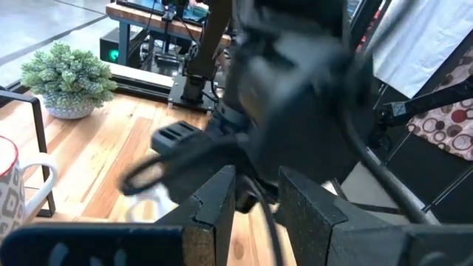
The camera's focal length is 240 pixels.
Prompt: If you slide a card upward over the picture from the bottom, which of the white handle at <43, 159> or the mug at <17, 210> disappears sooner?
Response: The mug.

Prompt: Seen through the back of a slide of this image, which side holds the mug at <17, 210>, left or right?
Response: Right.

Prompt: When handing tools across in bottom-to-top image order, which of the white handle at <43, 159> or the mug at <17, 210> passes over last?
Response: The white handle.

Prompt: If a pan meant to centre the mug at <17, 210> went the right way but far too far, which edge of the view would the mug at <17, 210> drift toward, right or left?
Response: Right.

